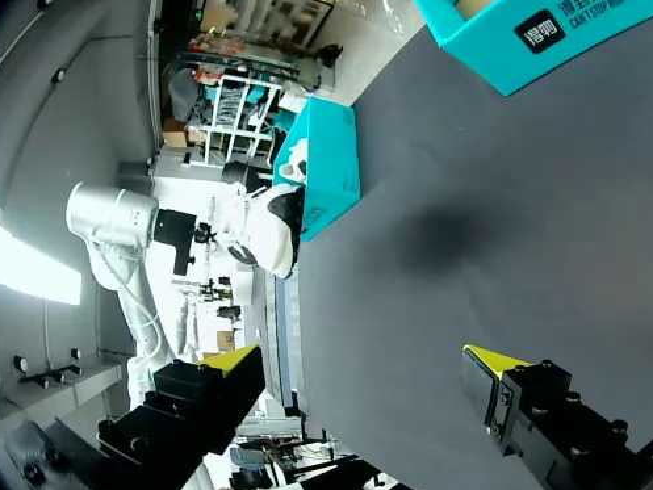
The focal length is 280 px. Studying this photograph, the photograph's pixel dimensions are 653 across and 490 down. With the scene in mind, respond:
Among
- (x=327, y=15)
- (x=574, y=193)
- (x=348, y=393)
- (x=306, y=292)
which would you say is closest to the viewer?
(x=574, y=193)

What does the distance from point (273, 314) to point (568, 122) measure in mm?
1441

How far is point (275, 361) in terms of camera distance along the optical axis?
140.0cm

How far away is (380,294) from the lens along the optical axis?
549mm

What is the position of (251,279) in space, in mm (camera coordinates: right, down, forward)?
(-602, 268, 2142)

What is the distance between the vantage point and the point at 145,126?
383.1 centimetres

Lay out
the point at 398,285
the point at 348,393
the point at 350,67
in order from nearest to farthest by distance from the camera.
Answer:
the point at 398,285 < the point at 348,393 < the point at 350,67

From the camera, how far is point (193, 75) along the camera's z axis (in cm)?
265.1

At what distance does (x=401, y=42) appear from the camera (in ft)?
6.003

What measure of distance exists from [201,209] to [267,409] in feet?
12.311

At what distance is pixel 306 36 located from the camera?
4.284 meters

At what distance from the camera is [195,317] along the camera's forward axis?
2319mm

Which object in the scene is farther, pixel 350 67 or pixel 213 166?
pixel 213 166

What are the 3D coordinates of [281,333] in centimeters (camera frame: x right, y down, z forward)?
(-24.3, 46.0, 139.5)

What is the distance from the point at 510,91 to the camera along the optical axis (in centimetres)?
27.6

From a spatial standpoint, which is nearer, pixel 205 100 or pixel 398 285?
pixel 398 285

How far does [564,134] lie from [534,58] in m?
0.106

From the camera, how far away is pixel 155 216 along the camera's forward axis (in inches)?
16.76

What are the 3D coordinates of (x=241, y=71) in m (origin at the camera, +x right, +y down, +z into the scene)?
(-1.134, -2.135, 2.837)

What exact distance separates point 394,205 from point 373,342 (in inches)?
11.44

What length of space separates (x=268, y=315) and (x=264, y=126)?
3433 millimetres

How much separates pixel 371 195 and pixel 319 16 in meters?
5.397

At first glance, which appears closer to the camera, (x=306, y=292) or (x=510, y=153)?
(x=510, y=153)
